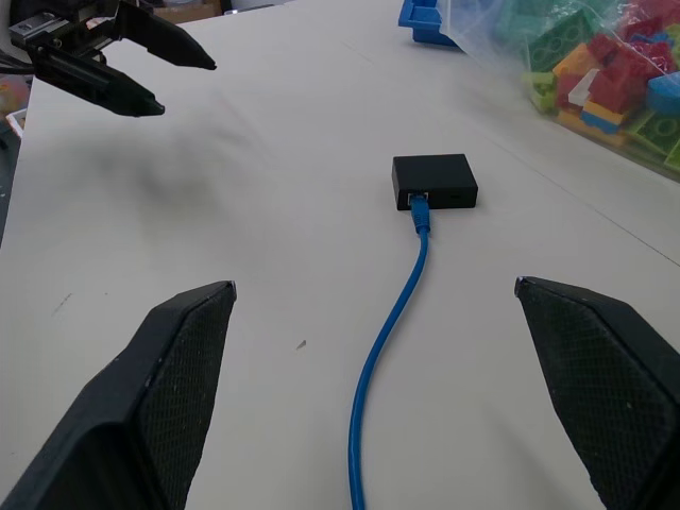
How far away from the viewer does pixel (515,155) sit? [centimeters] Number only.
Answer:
35.5
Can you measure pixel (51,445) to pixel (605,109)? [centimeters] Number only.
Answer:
41.2
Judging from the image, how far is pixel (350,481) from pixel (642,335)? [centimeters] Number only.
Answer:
13.7
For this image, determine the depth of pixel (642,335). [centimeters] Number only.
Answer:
6.8
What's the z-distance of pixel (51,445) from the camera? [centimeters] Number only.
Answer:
5.4
